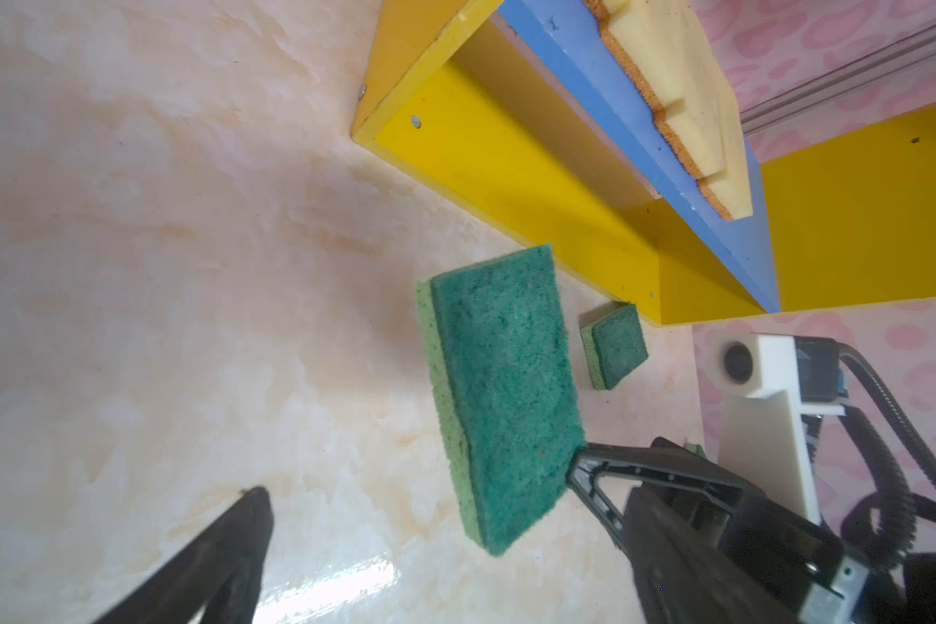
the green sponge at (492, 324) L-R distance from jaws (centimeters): 2 right
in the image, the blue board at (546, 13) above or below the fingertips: above
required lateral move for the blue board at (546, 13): right
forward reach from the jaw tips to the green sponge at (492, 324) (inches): 3
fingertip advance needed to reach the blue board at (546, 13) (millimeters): 154
